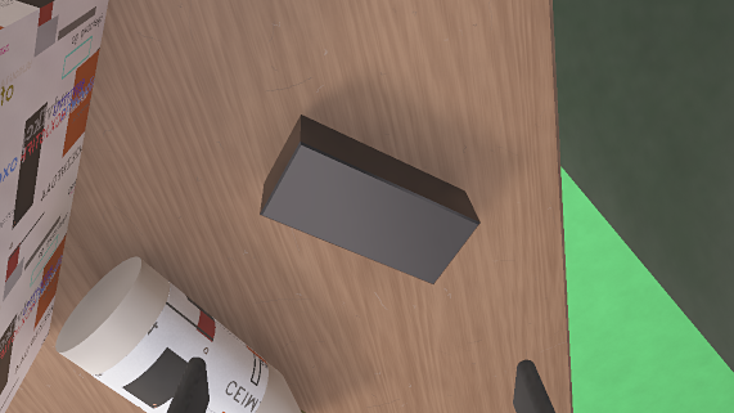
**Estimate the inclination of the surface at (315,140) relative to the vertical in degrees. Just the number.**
1

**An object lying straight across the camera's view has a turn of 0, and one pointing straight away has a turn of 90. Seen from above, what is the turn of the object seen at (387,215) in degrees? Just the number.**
30

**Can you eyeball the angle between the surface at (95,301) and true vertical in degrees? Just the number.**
0

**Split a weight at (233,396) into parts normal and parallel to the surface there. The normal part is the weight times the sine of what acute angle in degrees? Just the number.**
43

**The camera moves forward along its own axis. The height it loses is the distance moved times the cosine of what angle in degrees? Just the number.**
33

